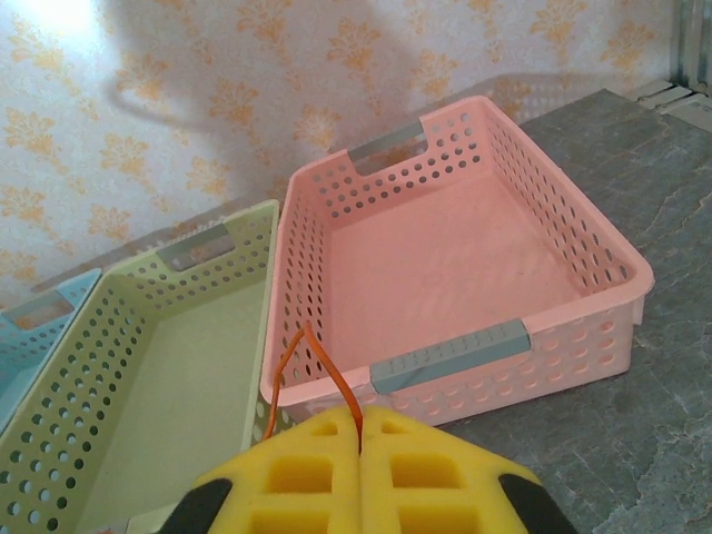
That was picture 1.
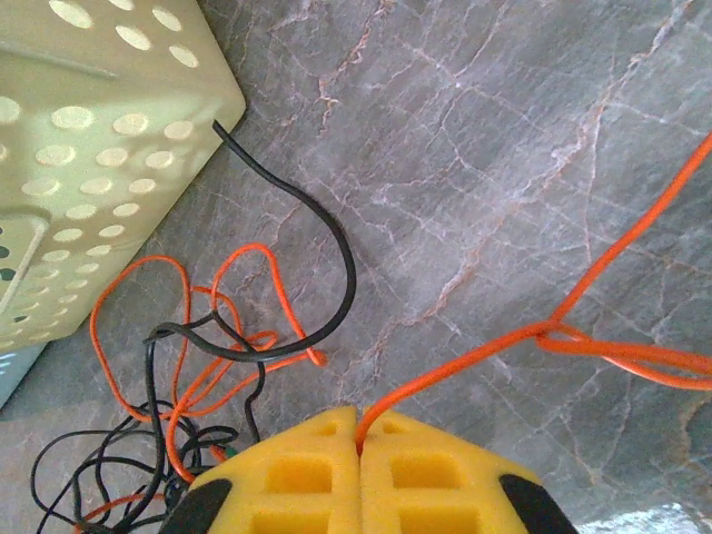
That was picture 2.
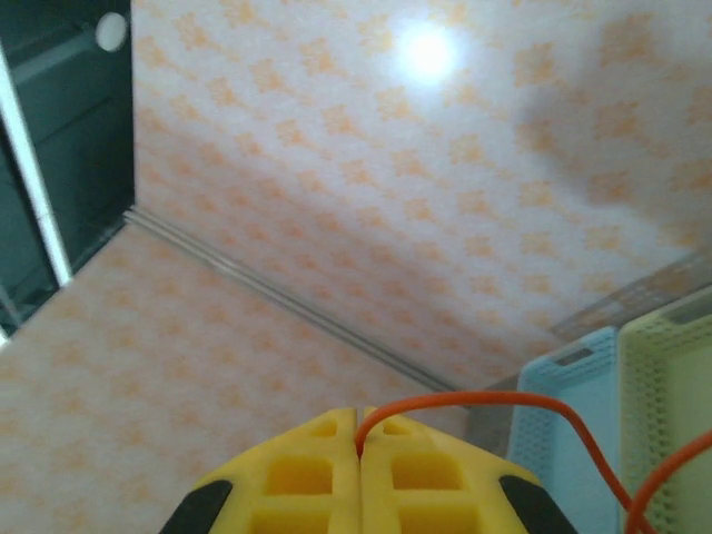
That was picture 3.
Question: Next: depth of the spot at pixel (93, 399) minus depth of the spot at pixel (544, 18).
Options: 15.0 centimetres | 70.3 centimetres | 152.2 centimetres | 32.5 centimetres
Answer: 32.5 centimetres

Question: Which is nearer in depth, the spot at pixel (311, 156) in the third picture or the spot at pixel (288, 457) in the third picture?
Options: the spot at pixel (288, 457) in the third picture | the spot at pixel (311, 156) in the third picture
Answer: the spot at pixel (288, 457) in the third picture

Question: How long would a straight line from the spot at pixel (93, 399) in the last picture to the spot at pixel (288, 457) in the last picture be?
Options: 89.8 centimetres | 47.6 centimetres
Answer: 89.8 centimetres

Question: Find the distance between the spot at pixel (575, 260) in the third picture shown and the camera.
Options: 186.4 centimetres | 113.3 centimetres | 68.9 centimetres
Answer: 68.9 centimetres

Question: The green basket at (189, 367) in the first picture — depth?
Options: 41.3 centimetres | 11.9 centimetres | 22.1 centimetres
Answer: 41.3 centimetres

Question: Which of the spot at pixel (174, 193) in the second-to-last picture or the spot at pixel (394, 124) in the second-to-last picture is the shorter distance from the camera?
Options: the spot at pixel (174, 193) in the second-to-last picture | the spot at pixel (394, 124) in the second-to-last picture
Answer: the spot at pixel (394, 124) in the second-to-last picture

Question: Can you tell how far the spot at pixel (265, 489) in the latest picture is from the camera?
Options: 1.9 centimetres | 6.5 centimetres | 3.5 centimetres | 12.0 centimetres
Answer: 6.5 centimetres

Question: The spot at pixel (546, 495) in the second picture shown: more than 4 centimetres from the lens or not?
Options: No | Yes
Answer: Yes

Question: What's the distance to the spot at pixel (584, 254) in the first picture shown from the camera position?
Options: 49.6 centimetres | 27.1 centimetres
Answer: 27.1 centimetres

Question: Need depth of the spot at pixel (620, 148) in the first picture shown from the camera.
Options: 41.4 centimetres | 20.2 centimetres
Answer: 41.4 centimetres

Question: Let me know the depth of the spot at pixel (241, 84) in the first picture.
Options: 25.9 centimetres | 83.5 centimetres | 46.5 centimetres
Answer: 46.5 centimetres

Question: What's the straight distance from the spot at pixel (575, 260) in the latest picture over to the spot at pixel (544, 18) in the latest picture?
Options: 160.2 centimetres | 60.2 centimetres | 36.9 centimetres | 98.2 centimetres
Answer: 36.9 centimetres

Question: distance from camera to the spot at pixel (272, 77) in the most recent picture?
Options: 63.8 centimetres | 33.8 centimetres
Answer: 63.8 centimetres

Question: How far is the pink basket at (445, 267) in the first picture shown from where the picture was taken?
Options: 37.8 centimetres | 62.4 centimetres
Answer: 37.8 centimetres

